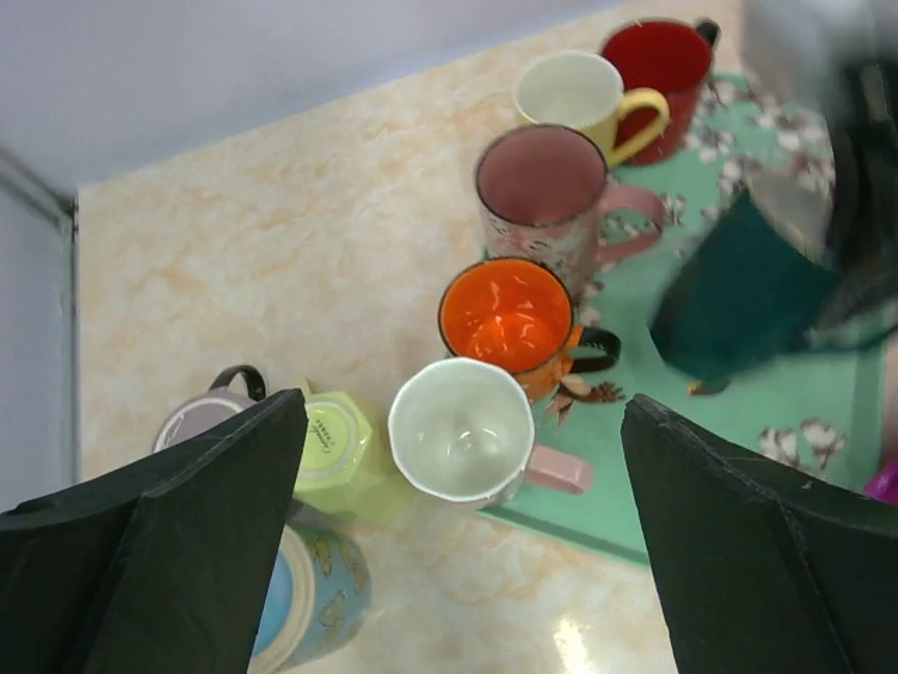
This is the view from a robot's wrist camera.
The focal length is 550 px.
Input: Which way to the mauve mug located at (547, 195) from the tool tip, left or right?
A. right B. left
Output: A. right
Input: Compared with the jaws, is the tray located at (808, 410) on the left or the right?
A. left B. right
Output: B. right
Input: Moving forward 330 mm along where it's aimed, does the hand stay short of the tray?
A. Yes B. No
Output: B. No
